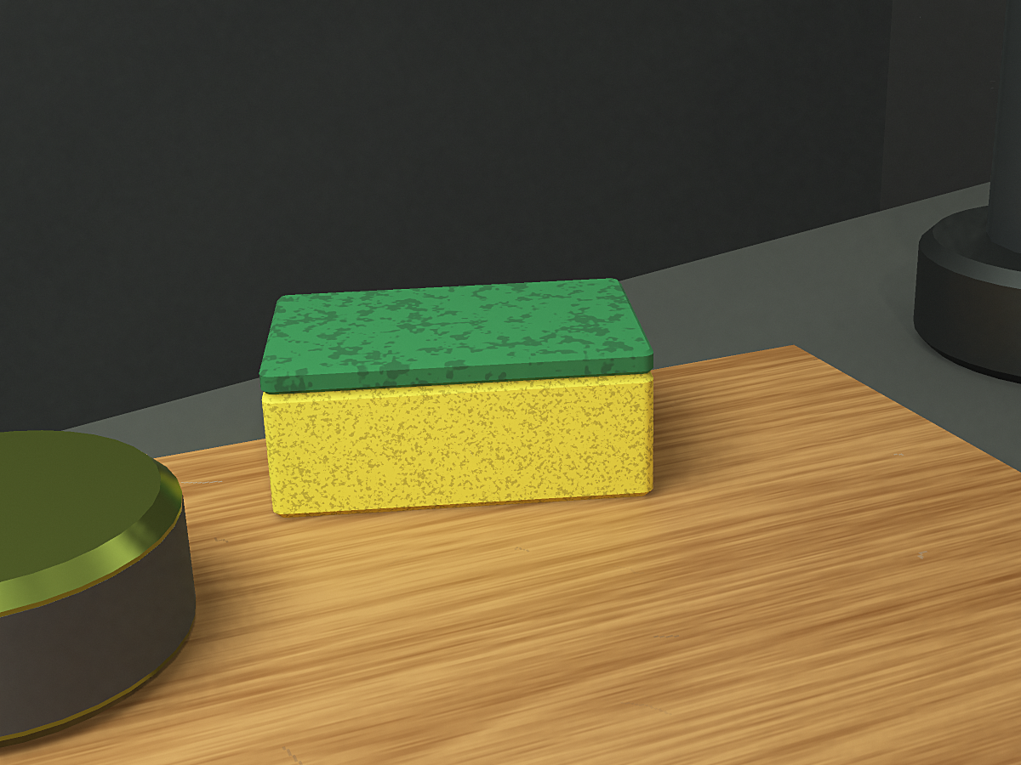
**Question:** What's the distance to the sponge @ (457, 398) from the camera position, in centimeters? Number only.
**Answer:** 36.1

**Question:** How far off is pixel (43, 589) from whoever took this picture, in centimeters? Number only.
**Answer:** 27.4

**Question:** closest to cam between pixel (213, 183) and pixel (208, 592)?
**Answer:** pixel (208, 592)

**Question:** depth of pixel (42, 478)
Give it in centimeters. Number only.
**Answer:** 31.4

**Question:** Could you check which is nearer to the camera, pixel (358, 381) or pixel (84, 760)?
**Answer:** pixel (84, 760)

